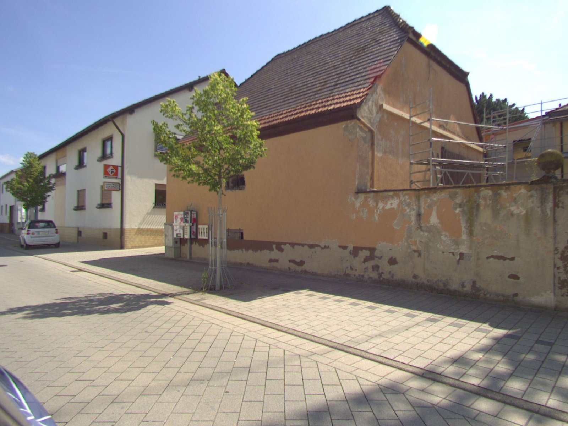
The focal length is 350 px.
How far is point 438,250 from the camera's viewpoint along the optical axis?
708 centimetres

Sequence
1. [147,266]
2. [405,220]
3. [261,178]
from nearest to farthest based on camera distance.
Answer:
[405,220] < [261,178] < [147,266]

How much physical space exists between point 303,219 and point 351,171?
76.3 inches

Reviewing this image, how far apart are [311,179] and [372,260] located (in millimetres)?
2741

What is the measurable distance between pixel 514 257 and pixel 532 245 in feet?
1.16

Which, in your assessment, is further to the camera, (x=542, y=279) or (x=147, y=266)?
(x=147, y=266)

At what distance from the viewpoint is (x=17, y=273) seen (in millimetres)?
10641

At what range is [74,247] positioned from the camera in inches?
809

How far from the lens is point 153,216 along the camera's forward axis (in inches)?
780

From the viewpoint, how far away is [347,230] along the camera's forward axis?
872cm

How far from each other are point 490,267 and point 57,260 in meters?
14.7

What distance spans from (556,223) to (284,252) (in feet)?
21.1

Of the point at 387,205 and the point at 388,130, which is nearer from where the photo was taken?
the point at 387,205

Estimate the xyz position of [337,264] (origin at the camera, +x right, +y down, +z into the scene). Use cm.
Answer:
(136, 127, 891)

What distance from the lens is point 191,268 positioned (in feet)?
36.6

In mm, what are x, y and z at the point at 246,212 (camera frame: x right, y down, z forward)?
(-1202, -31, 11494)

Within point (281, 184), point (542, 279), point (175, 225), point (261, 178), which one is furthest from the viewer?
point (175, 225)

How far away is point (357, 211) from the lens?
27.9ft

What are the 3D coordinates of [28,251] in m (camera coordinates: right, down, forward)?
(-12.80, 1.87, 18.25)

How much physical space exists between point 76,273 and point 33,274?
1041 mm

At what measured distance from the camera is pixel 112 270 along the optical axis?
1110cm

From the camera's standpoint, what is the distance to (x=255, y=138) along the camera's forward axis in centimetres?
786
